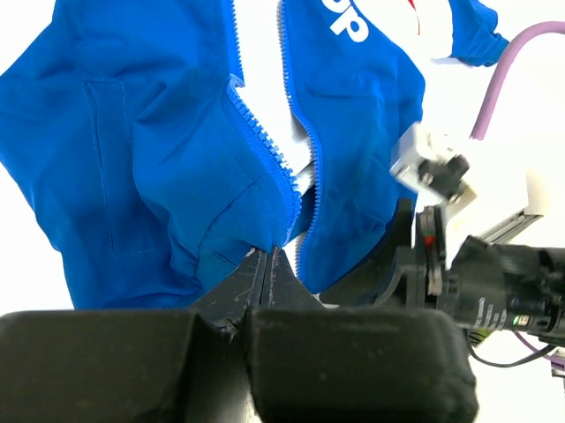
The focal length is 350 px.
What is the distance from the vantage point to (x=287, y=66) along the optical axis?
0.298m

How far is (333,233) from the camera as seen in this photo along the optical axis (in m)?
0.332

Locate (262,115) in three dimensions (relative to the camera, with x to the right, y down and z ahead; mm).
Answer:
(-16, -81, 282)

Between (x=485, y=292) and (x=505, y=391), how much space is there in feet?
1.591

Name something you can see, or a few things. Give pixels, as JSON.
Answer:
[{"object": "open zipper teeth", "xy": [265, 141]}]

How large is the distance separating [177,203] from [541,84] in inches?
28.52

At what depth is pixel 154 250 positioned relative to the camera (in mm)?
217

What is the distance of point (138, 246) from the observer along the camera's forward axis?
21.4cm

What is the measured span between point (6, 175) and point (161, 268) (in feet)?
0.325

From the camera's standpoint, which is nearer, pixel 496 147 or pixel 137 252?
pixel 137 252

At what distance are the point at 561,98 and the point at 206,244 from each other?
718 millimetres

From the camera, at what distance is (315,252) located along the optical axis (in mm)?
322

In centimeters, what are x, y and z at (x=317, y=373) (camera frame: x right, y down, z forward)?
(0.3, 1.4, 3.0)

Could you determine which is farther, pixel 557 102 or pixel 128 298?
pixel 557 102

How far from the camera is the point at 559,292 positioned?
20.3cm

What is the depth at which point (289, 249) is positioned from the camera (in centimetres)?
30.1

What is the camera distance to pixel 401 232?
0.252 meters

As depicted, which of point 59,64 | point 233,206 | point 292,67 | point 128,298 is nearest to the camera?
point 233,206
